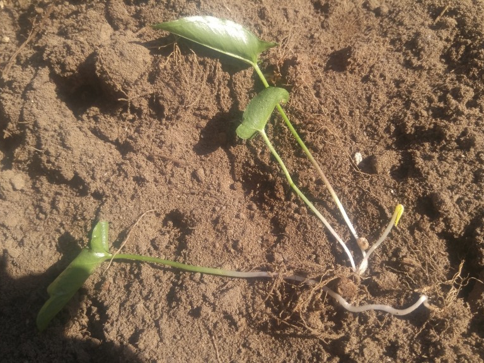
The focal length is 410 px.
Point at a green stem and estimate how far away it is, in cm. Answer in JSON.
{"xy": [310, 157], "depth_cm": 17.0}
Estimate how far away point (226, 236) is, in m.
0.169
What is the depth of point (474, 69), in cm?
16.8
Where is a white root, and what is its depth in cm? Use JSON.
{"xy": [338, 296], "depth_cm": 15.7}
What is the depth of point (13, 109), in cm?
18.2
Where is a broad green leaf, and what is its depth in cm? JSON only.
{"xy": [218, 35], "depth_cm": 17.0}
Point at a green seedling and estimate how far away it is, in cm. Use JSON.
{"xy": [101, 256], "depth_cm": 16.7}
